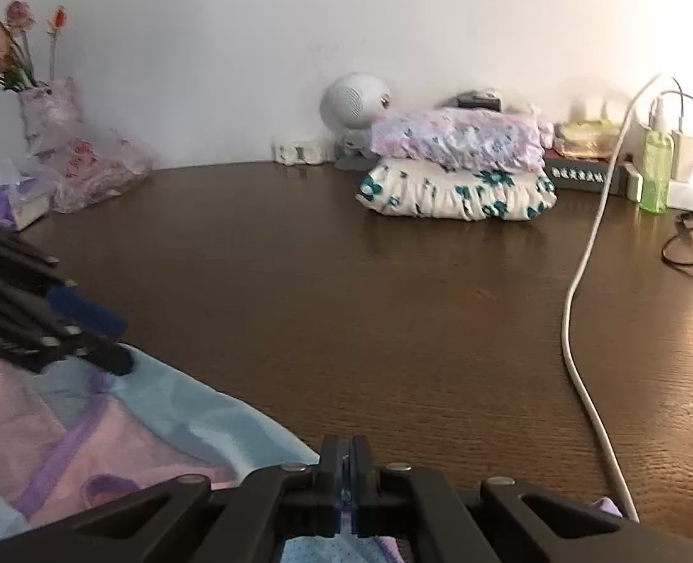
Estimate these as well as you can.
Order the point at <593, 5> and the point at <22, 139> by distance to the camera: which is closest? Reply in plain English. -> The point at <593, 5> is nearer.
What's the distance from my viewpoint to the point at <227, 172>? No need to be exact. Reply in plain English. -> I'd say 71cm.
how much further is the point at <80, 206> than the point at <578, 513> from the cam
No need to be exact. Reply in plain English. -> The point at <80, 206> is farther by 60cm.
Can you tell how far the point at <559, 132> is from the camera? No need to be exact. Reply in plain English. -> 53cm or so.
Determine the distance from the point at <559, 132> to the point at <80, 206>. No need to be exact. Reply in plain English. -> Around 71cm.
Please report the distance between the lens and the point at <468, 313>. No need to be exact. Reply in plain English. -> Its depth is about 29cm.
